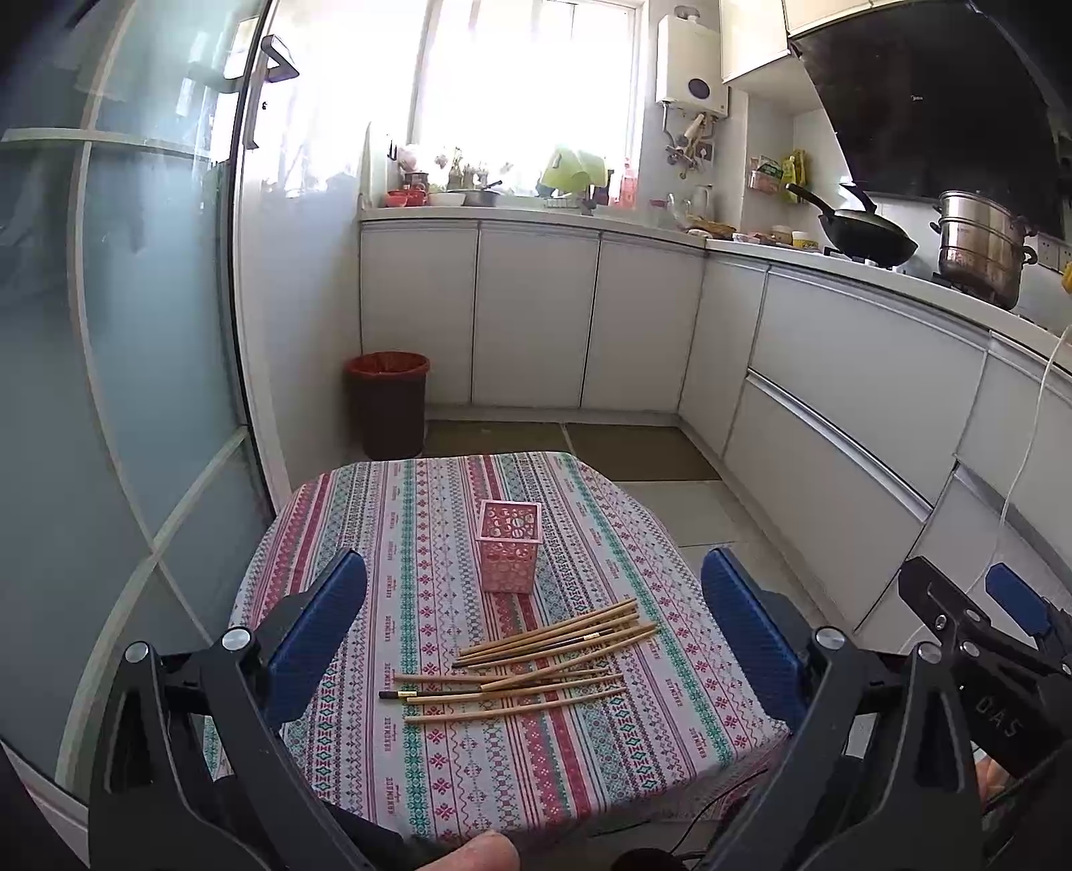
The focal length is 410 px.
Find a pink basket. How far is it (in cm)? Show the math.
Location: (511, 527)
Opposite edges: (507, 592), (511, 502)
Size in the image = √((511 − 507)² + (592 − 502)²) = 90 px
Actual size ≈ 11.8 cm
Depth = focal length × actual size ÷ size in the image = 410 × 11.8 ÷ 90 = 53.8 cm
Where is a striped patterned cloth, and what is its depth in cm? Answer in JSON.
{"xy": [656, 748], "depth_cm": 31.9}
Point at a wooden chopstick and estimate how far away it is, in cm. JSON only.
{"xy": [589, 697], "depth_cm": 37.6}
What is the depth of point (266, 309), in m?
0.627
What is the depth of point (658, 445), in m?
1.476
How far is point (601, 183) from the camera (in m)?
1.452
